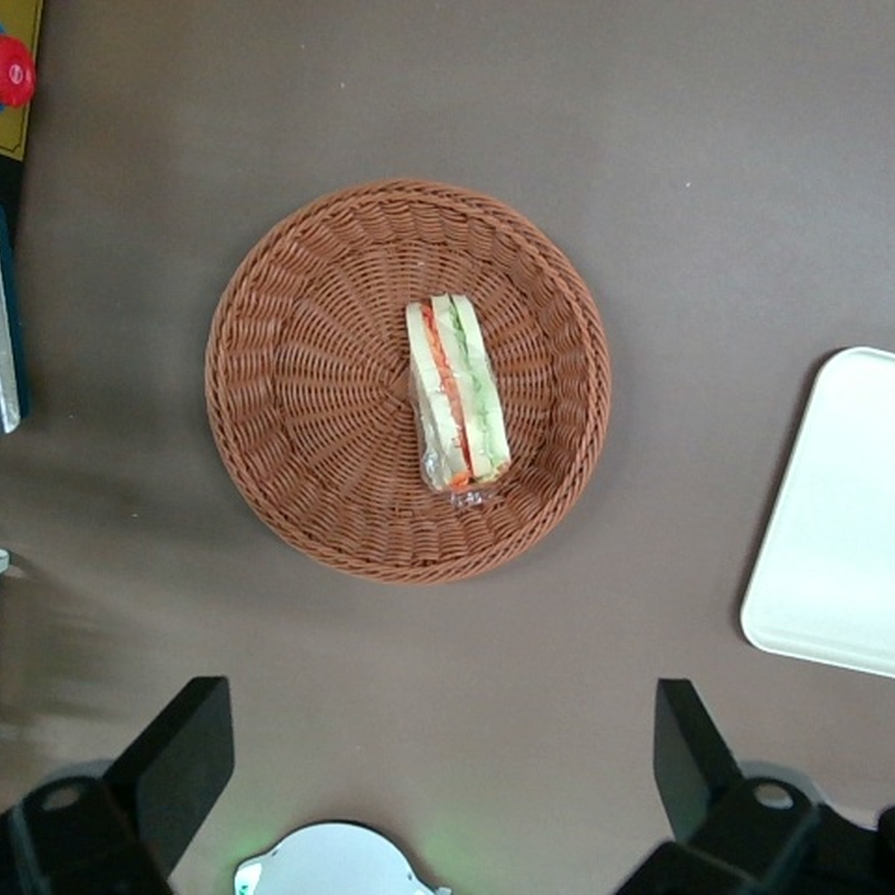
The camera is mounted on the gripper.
1. Should the hand be moved left or right to match up with the basket at pixel (284, 401)?
left
2. Would a 18 centimetres advance of the TCP along its approach vector fall short of the basket at pixel (284, 401)?
yes
3. What is the vertical displacement of the basket at pixel (284, 401) from the gripper axis in the gripper's frame? (Unit: cm)
up 2.8 centimetres
